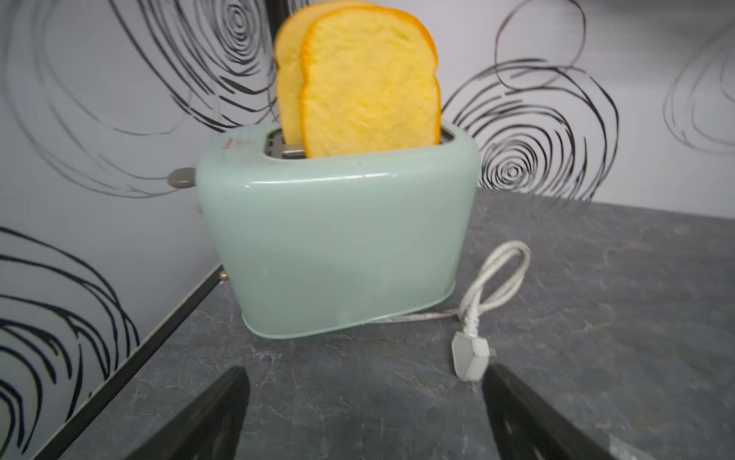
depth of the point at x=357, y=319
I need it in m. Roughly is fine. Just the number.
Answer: 0.23
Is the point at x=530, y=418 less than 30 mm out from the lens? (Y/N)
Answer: N
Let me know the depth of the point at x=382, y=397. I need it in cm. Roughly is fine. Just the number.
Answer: 21
